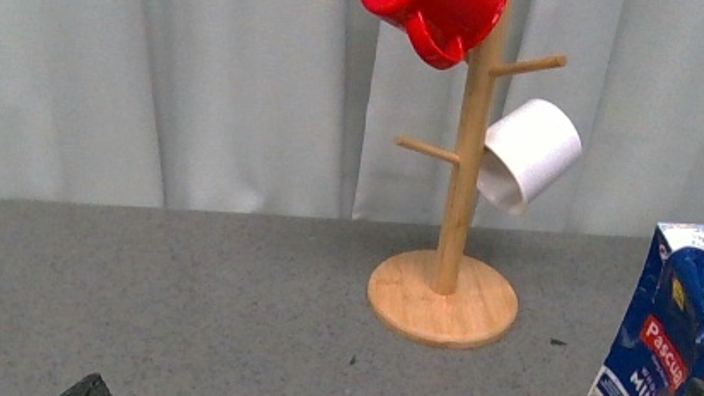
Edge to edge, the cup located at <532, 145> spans 61 mm.
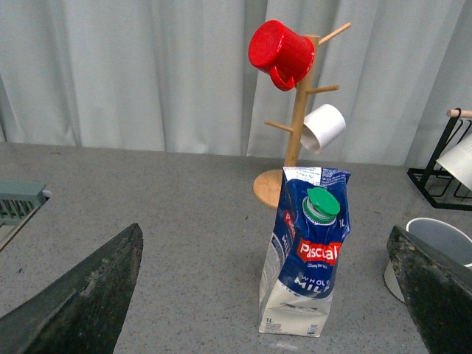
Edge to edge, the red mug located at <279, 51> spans 66 mm.
